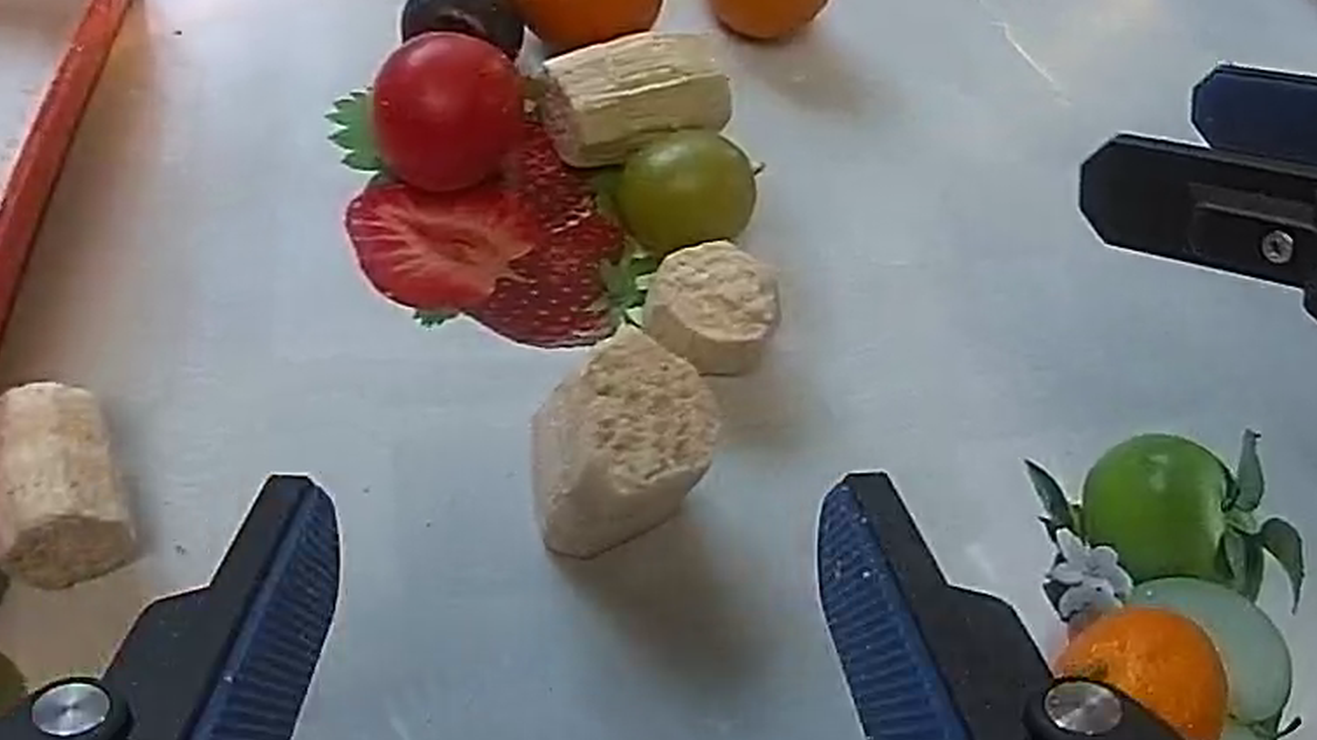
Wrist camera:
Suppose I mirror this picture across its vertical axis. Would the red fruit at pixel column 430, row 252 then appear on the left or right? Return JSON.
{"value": "right"}
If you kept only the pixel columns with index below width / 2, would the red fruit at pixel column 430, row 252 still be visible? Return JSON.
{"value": "yes"}
